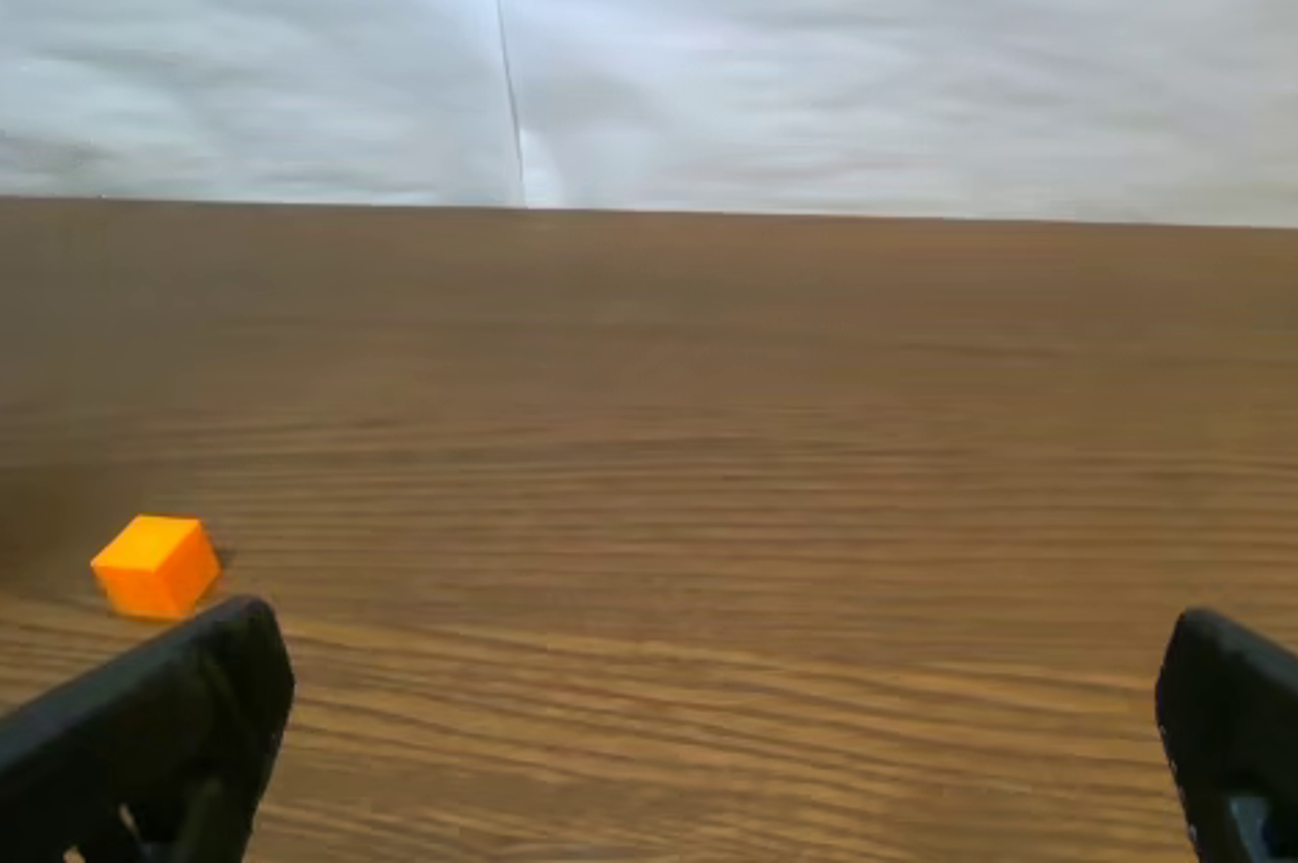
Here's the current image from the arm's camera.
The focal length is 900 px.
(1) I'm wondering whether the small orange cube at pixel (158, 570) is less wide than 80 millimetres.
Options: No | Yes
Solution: Yes
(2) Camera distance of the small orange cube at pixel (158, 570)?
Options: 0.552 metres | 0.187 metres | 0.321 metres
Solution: 0.321 metres
